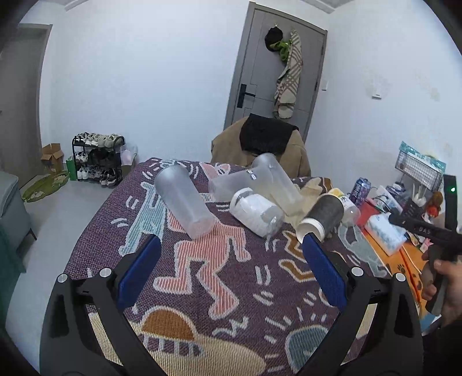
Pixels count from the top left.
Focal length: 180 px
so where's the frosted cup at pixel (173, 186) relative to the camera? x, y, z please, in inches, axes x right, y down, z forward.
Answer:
[-4.5, 0.1, 13.7]
